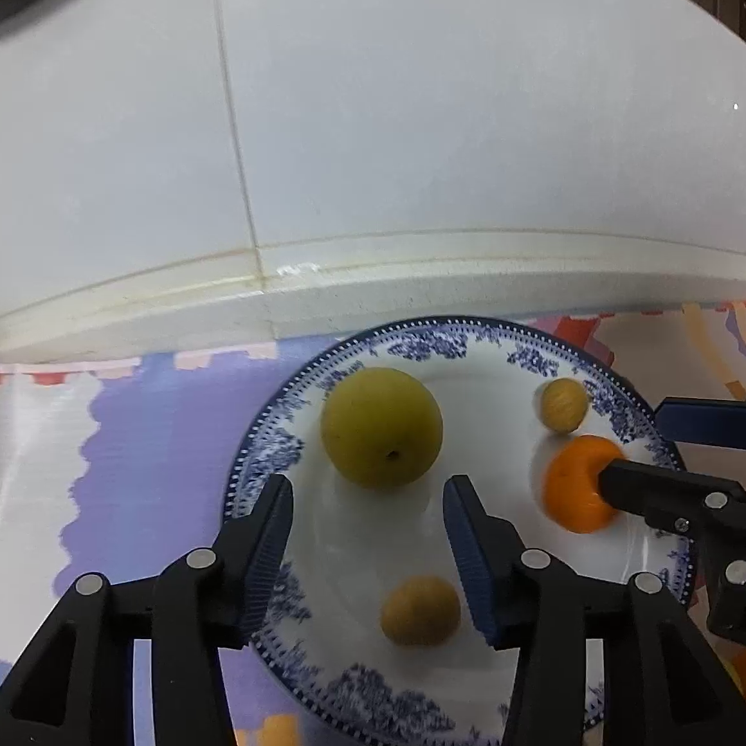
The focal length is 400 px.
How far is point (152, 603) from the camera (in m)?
0.066
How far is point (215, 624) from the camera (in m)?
0.063
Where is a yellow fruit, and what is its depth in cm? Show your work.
Pixel: (381, 424)
Opposite edges: (320, 428), (442, 428)
Span in the image = 442 - 320 = 122 px
Real span ≈ 4.8 cm
Depth = focal length * real span / span in the image = 400 * 4.8 / 122 = 15.7 cm
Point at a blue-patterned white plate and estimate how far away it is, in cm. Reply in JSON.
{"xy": [435, 703], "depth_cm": 10.3}
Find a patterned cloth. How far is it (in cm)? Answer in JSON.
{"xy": [42, 476], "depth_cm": 17.1}
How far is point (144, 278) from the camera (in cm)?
19.6
